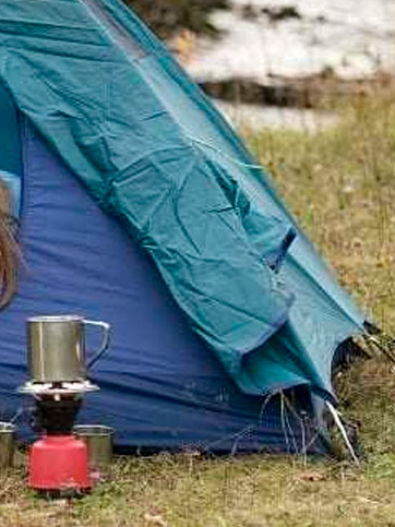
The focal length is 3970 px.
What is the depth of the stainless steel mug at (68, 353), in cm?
800.8
